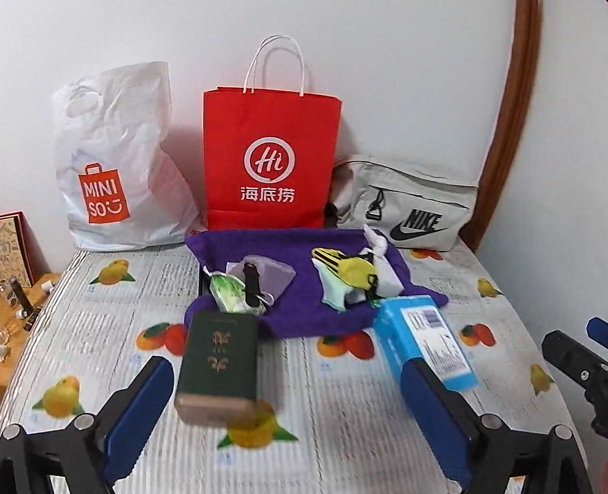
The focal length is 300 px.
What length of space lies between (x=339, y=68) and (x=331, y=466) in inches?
26.11

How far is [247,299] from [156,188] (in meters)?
0.227

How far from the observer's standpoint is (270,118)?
17.68 inches

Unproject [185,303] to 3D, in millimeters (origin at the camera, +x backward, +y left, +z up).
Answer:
(-402, 173, -81)

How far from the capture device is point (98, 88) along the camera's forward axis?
11.46 inches

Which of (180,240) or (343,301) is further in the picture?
(180,240)

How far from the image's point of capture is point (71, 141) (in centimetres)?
32.2

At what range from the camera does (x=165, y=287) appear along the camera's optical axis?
422 millimetres

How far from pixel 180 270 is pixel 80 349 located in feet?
0.697

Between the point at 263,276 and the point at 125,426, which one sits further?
the point at 263,276

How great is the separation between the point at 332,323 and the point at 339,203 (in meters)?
0.281

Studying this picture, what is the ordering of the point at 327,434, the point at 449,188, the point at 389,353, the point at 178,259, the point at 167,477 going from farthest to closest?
the point at 449,188 > the point at 178,259 > the point at 389,353 > the point at 327,434 > the point at 167,477

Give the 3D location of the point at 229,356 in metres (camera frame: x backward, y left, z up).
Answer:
(-0.277, 0.075, -0.110)

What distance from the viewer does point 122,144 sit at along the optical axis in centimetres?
35.2

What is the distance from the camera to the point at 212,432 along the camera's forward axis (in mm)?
258

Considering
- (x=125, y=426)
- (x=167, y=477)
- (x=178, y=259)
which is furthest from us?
(x=178, y=259)

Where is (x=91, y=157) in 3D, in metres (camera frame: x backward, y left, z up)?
(-0.342, 0.313, 0.145)

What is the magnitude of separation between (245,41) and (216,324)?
20.20 inches

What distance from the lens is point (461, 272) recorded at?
589mm

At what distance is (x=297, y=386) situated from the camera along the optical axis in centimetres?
32.6

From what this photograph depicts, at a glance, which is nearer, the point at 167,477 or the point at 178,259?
the point at 167,477

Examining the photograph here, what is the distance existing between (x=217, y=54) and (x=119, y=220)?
362mm

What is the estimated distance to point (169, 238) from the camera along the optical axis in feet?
1.587
